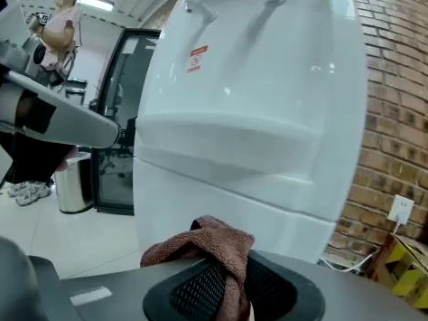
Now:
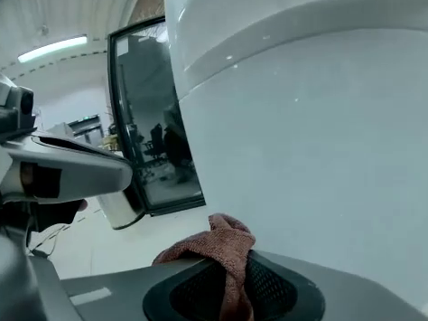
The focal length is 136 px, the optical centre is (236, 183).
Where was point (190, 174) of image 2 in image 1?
hidden
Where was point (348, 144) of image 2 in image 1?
[185, 229]
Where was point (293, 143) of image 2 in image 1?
[169, 218]
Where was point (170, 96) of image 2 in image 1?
hidden
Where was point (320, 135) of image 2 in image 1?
[177, 220]
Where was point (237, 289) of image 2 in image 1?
on the gripper
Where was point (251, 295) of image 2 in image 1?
on the gripper
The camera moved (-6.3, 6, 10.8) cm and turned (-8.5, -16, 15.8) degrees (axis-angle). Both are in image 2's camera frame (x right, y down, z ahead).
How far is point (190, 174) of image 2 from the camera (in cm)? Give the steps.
In image 1: hidden, so can't triangulate
Estimated depth ≈ 66.5 cm
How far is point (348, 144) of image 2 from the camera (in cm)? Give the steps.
In image 1: (185, 229)
Lens distortion: too large to triangulate
Estimated depth ≈ 6.0 cm
